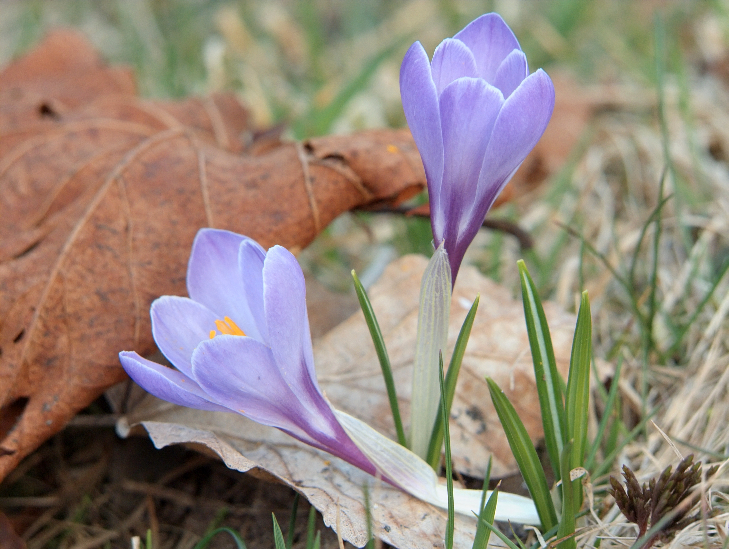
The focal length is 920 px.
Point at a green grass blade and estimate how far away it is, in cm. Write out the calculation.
Location: (543, 369)
Edges: (521, 259), (558, 478)
Span in pixels = sqrt((558 - 521)^2 + (478 - 259)^2) = 222 px
Actual span ≈ 3.8 cm
Distance from the camera = focal length * actual span / span in pixels = 920 * 3.8 / 222 = 15.7 cm
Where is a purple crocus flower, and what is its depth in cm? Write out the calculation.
Location: (472, 122)
Edges: (453, 280), (488, 13)
Span in pixels = sqrt((488 - 453)^2 + (280 - 13)^2) = 269 px
Actual span ≈ 4.2 cm
Distance from the camera = focal length * actual span / span in pixels = 920 * 4.2 / 269 = 14.4 cm
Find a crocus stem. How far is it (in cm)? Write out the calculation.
Location: (429, 348)
Edges: (418, 455), (442, 243)
Span in pixels = sqrt((442 - 418)^2 + (455 - 243)^2) = 213 px
Actual span ≈ 3.6 cm
Distance from the camera = focal length * actual span / span in pixels = 920 * 3.6 / 213 = 15.5 cm
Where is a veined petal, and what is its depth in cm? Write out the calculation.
Location: (423, 119)
Edges: (412, 46), (441, 233)
Span in pixels = sqrt((441 - 412)^2 + (233 - 46)^2) = 189 px
Actual span ≈ 2.9 cm
Distance from the camera = focal length * actual span / span in pixels = 920 * 2.9 / 189 = 14.1 cm
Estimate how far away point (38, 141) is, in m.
0.225
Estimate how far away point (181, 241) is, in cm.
19.1
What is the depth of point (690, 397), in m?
0.193
